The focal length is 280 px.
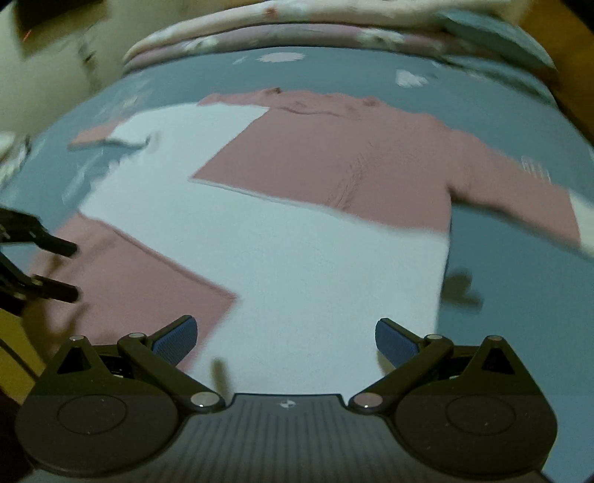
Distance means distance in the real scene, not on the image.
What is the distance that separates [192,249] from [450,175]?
0.264 metres

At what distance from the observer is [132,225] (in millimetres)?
259

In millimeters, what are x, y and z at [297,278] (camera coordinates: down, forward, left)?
(17, 201, -5)

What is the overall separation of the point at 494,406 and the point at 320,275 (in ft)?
0.524

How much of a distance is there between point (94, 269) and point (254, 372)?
19.6 cm

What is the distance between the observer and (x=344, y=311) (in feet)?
0.594

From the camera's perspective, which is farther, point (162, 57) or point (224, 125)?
point (162, 57)

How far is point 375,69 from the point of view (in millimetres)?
533

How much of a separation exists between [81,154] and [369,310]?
2.066 feet

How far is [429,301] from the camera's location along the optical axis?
174mm

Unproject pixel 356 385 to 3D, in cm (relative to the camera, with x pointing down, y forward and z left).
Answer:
(7.8, 15.1, -4.0)

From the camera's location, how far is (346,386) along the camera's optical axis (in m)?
0.151

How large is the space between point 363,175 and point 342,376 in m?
0.193

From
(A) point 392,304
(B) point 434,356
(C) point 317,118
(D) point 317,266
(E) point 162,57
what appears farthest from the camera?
(E) point 162,57

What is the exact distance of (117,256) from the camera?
23.5 cm

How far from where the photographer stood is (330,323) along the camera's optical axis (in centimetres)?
17.7

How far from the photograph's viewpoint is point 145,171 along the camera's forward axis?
1.068ft

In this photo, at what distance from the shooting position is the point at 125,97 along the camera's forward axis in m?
0.675

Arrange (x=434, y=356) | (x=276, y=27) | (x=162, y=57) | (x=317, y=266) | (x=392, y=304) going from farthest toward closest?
(x=162, y=57)
(x=276, y=27)
(x=317, y=266)
(x=392, y=304)
(x=434, y=356)

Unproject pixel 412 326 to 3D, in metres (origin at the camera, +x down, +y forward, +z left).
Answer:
(0.047, 0.166, -0.081)

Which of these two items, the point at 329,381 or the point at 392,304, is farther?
the point at 392,304

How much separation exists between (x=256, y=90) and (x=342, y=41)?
21.81 inches

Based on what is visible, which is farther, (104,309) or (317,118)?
(317,118)
